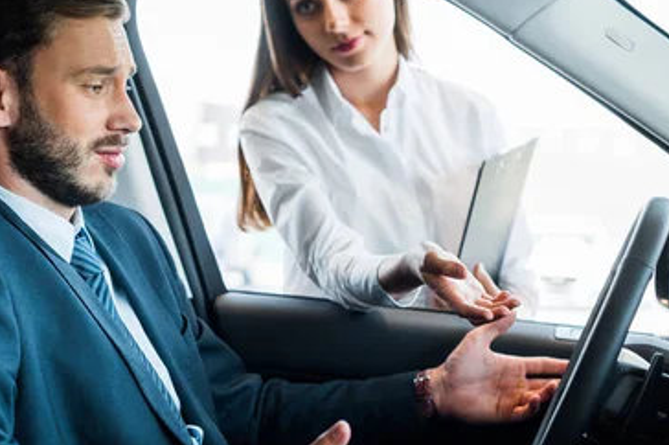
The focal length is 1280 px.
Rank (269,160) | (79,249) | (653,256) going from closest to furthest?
(653,256)
(79,249)
(269,160)

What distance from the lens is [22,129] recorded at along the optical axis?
70.7 inches

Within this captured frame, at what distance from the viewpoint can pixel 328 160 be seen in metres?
2.90

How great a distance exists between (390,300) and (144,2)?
0.76 m

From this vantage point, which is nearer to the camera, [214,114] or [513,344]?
[513,344]

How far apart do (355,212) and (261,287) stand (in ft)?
1.08

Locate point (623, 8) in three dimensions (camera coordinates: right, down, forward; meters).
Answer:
(0.46, -0.34, 2.04)

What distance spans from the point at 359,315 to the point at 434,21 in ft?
1.95

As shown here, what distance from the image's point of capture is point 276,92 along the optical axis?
2.91 meters

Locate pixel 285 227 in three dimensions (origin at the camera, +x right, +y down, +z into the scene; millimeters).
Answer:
(-107, 10, 2796)

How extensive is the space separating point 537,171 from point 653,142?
76 centimetres

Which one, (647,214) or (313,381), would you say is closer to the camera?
(647,214)

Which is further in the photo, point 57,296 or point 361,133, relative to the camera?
point 361,133

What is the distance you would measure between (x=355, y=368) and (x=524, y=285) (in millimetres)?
486

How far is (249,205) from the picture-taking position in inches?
114

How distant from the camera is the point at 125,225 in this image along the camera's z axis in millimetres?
2071

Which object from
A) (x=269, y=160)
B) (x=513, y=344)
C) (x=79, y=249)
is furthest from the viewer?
(x=269, y=160)

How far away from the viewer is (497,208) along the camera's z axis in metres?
2.78

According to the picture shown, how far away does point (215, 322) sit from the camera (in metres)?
2.66

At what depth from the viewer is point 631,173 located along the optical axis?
233cm

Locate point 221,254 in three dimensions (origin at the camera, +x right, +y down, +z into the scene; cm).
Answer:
(-25, 7, 281)

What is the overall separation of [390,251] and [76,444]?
1.34 m

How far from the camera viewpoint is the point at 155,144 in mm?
2694
